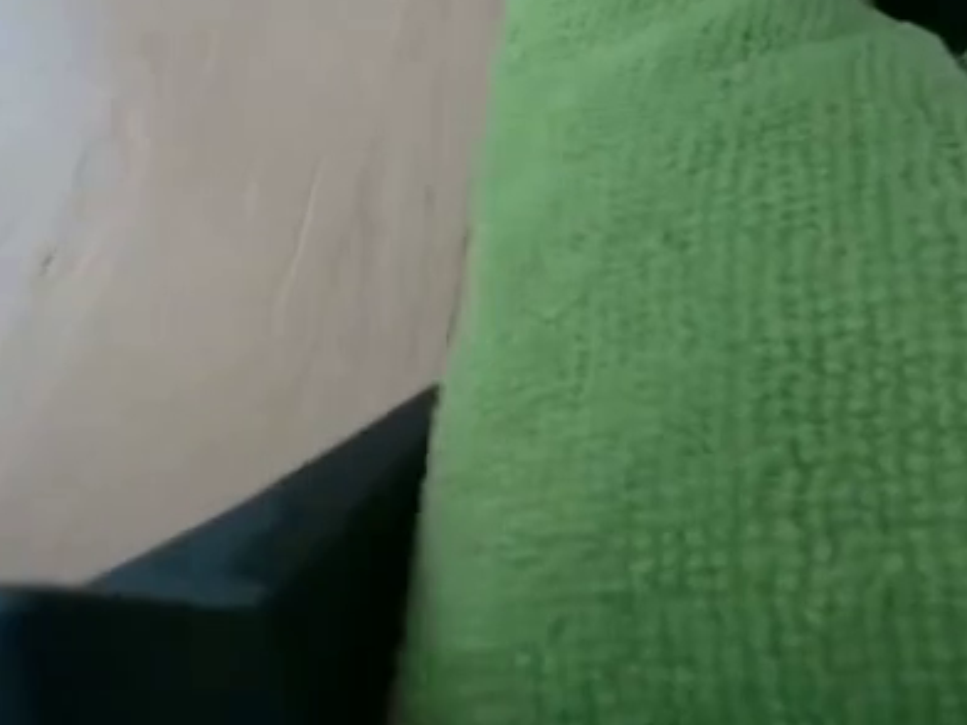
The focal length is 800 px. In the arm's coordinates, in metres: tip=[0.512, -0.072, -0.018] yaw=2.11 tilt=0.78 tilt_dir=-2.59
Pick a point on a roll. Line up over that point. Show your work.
Roll: at (783, 356)
Going straight down, the gripper lands at: (661, 443)
Offset right in the image ≈ 0.008 m
Offset up in the image ≈ -0.002 m
Image right, in the arm's axes = (cos(yaw), sin(yaw)) = (cos(2.11), sin(2.11)) = (-0.513, 0.858)
Image up, in the arm's axes = (-sin(yaw), cos(yaw)) = (-0.858, -0.513)
Move = offset right × image right + offset up × image up = 0.008 × (-0.513, 0.858) + (-0.002) × (-0.858, -0.513) = (-0.002, 0.008) m
New position = tip + move = (0.512, -0.072) + (-0.002, 0.008) = (0.510, -0.064) m
Distance to move = √((-0.002)² + 0.008²) = 0.008 m
Lined up before moving (within 0.02 m)? 0.008 < 0.02, so yes
